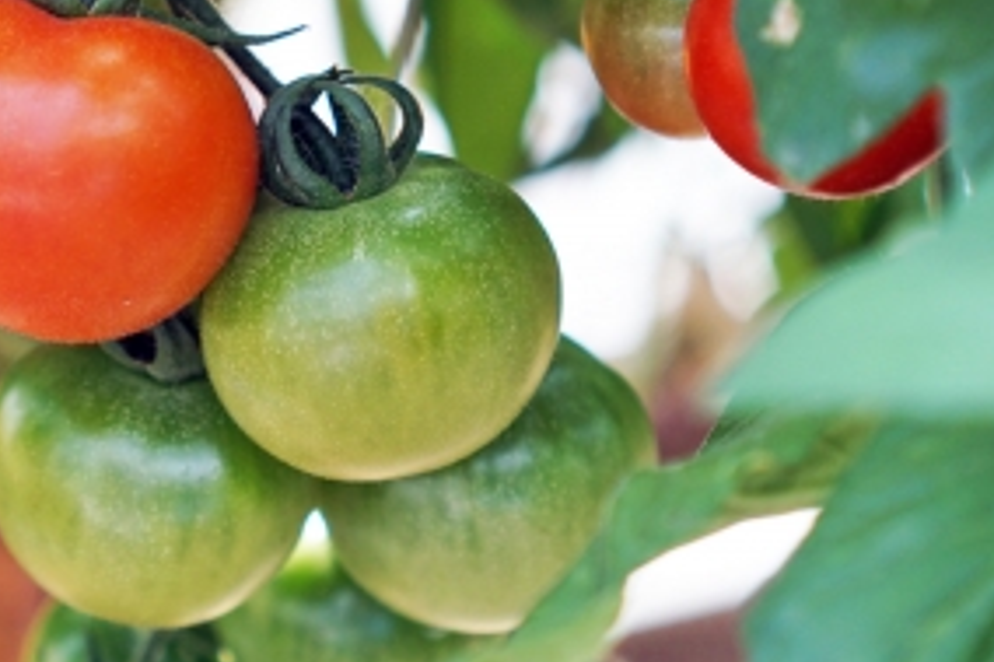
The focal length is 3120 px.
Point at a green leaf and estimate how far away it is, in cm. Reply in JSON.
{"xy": [957, 635], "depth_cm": 39.5}
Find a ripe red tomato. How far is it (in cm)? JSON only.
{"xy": [50, 162], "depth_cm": 49.9}
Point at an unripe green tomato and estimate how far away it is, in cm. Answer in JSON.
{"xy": [383, 323], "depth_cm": 51.6}
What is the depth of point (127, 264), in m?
0.51
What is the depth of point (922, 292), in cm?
32.5
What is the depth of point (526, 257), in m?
0.53
